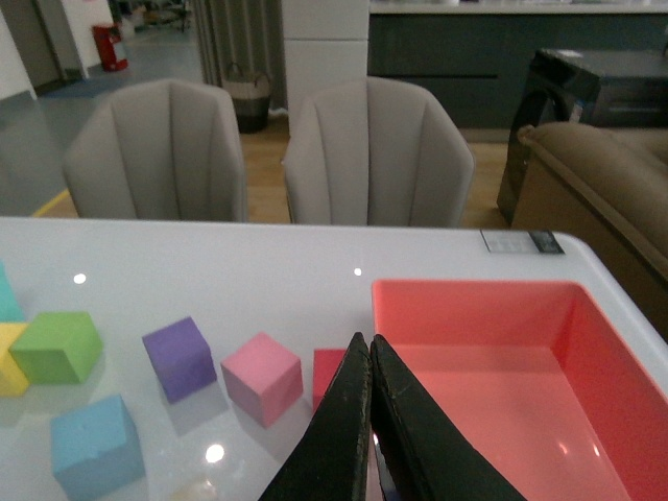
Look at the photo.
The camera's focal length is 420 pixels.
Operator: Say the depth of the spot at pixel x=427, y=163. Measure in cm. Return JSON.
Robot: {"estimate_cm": 100.3}
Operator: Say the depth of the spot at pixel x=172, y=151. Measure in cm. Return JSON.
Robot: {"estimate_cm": 104.6}
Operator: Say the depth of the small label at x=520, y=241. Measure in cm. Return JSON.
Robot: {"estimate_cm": 74.5}
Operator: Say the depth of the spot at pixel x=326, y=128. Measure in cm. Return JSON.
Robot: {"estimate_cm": 96.9}
